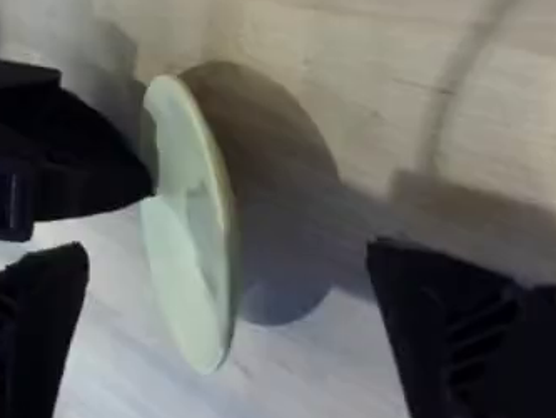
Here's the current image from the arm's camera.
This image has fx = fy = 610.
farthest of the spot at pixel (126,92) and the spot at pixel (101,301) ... the spot at pixel (101,301)
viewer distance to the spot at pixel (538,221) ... 7.2 in
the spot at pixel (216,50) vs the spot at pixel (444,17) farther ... the spot at pixel (216,50)
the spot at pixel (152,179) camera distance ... 10.6 in
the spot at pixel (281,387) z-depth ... 10.8 in
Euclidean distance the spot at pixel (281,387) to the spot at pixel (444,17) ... 6.7 in
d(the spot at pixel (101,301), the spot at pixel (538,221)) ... 9.7 in
